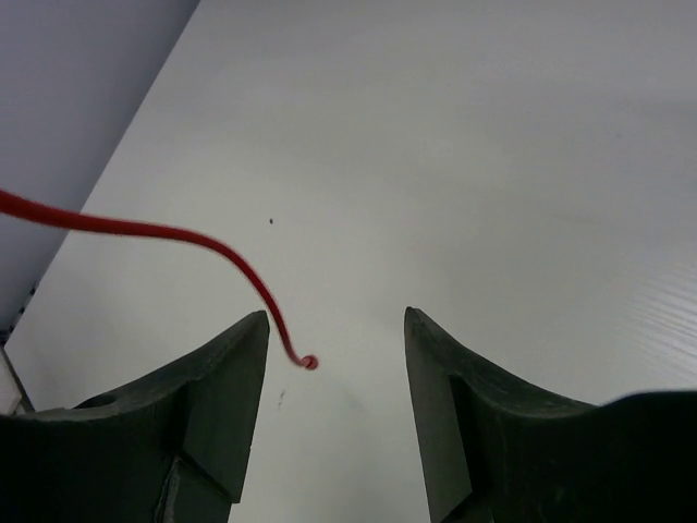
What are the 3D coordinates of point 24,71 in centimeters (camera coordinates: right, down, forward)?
(-40.3, -23.9, 52.7)

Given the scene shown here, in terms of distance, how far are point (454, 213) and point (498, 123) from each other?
0.215 ft

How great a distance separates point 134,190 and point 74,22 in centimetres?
24.7

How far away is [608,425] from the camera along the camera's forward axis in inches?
1.47

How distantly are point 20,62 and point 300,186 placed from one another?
43.9 centimetres

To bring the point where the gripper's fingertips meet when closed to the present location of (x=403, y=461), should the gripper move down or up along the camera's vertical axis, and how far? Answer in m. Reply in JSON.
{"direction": "down", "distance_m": 0.091}

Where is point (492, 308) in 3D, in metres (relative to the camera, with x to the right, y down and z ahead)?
(0.080, 0.025, 0.241)

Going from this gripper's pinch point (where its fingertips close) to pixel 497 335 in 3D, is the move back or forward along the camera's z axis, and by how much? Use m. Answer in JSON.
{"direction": "forward", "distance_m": 0.086}

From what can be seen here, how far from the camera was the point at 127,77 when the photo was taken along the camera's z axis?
23.84 inches

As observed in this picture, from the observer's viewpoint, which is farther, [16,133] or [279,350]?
[16,133]

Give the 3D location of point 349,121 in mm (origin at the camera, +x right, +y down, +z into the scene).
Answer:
(-1, -117, 350)

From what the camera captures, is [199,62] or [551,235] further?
[199,62]

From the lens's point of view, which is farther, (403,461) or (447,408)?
(403,461)

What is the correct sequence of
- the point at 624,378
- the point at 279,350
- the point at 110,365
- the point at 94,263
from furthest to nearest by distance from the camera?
1. the point at 94,263
2. the point at 110,365
3. the point at 279,350
4. the point at 624,378

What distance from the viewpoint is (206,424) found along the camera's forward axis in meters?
0.086

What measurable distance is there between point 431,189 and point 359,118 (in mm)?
100

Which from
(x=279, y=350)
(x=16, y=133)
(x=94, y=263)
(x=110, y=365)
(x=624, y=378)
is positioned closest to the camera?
(x=624, y=378)

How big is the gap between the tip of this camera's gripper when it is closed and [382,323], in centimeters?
12.9

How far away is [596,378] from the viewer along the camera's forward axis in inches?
8.03

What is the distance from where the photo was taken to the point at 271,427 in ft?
0.962

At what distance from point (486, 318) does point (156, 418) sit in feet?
0.672

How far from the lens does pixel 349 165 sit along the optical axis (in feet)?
1.097

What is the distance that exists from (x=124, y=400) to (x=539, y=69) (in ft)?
0.974

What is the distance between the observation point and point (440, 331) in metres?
0.121

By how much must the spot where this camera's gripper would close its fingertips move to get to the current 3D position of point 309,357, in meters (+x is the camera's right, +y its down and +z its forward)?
(-0.023, 0.045, 0.146)

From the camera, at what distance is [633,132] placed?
0.760ft

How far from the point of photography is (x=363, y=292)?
0.290 meters
